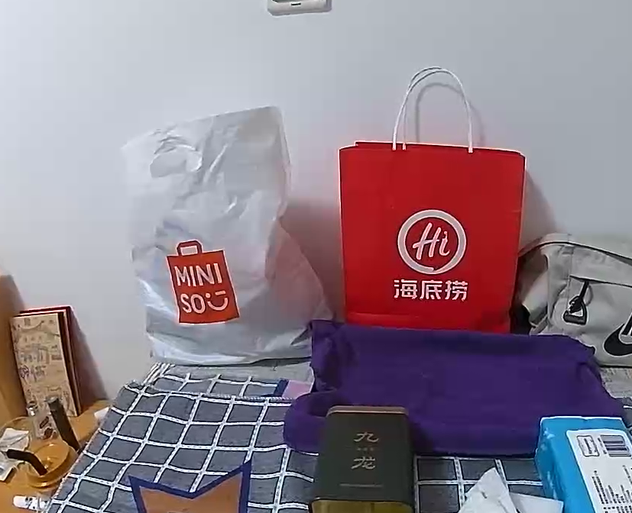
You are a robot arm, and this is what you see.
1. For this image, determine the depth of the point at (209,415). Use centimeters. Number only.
51.5
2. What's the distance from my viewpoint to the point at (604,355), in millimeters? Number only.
551
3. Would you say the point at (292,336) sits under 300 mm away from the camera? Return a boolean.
false
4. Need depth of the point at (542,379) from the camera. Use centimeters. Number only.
52.4
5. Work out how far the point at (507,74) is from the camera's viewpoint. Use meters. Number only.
0.616
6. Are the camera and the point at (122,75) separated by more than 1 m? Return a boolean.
false
